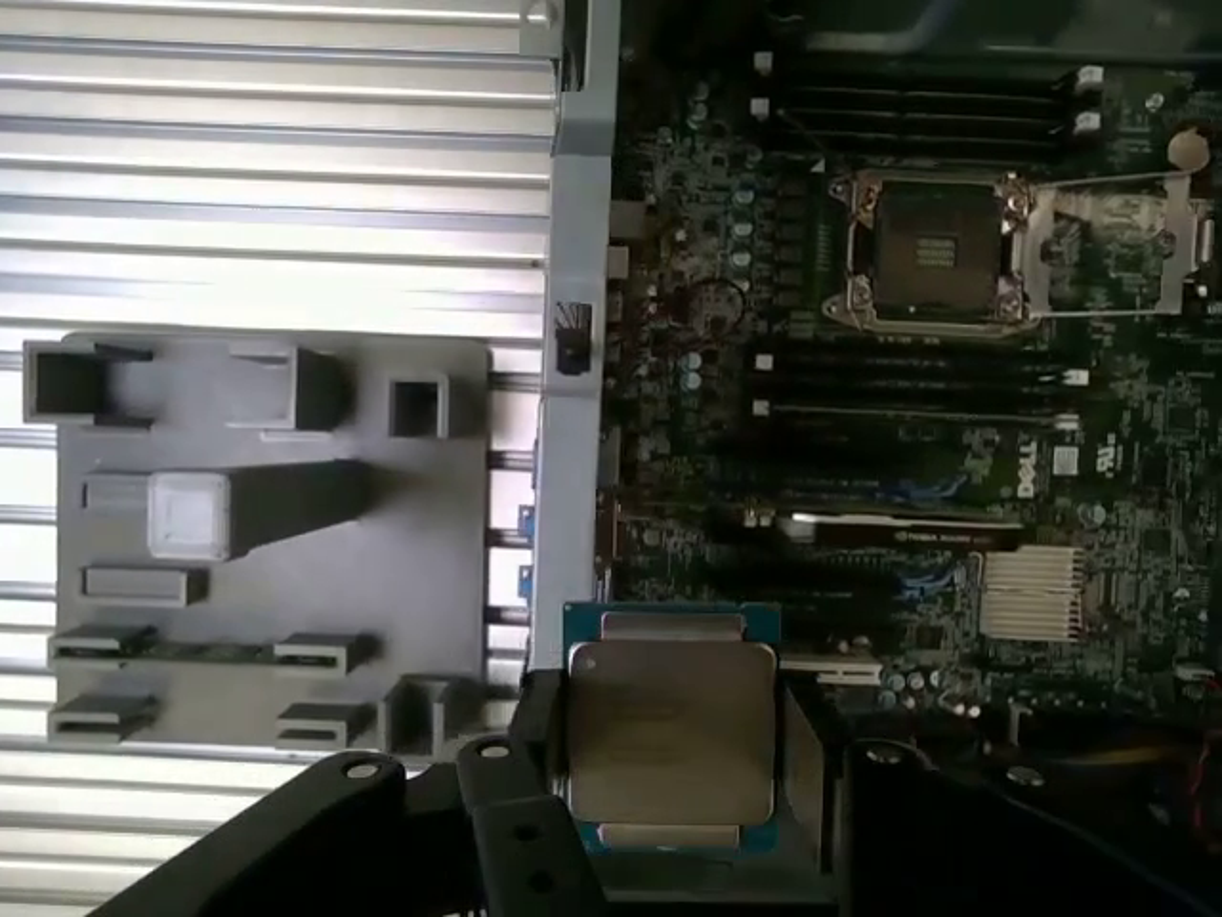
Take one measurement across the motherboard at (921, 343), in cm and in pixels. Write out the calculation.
Real size ≈ 30.4 cm
Endpoints: (905, 708), (935, 65)
Apparent size = sqrt((935 - 905)^2 + (708 - 65)^2) = 644 px
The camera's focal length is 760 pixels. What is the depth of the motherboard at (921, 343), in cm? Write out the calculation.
Distance = focal length * real size / apparent size = 760 * 30.4 / 644 = 35.9 cm
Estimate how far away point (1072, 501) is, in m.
0.36
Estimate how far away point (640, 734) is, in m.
0.16
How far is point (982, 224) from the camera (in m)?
0.35
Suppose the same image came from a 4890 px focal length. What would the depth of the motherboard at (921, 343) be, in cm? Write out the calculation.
Distance = focal length * real size / apparent size = 4890 * 30.4 / 644 = 230.8 cm
